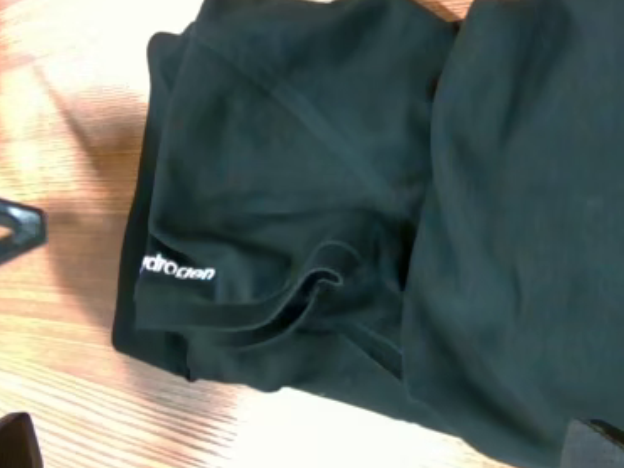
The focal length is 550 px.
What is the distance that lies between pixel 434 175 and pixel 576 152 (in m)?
0.05

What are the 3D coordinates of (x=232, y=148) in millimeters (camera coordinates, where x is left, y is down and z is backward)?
(37, -40, -257)

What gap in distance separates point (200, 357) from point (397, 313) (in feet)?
0.38

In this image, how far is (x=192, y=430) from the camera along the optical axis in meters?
0.34

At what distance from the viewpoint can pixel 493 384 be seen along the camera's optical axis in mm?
222

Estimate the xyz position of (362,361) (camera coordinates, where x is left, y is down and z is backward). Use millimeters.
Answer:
(-24, 61, -262)

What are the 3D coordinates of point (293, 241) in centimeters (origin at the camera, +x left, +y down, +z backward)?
(0.9, 0.4, -26.1)

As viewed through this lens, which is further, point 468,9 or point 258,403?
point 258,403

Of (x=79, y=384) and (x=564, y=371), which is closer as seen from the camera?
(x=564, y=371)

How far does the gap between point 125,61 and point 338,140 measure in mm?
171

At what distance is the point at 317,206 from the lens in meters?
0.26

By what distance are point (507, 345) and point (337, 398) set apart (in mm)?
96

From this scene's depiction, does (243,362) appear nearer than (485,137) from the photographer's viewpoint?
No

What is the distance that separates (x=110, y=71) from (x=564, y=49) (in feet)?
0.87

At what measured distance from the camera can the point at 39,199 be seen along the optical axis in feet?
1.29

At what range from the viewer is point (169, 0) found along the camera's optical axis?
1.038 ft

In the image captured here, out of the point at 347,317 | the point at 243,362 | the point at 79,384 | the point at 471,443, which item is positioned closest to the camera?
the point at 471,443

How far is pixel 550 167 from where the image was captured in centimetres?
20.5

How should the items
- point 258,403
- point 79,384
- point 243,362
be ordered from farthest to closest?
1. point 79,384
2. point 258,403
3. point 243,362

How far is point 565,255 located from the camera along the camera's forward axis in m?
0.20

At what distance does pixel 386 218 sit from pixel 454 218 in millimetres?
38

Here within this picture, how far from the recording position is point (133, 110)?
33.8 cm

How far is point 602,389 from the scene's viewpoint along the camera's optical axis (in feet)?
0.66
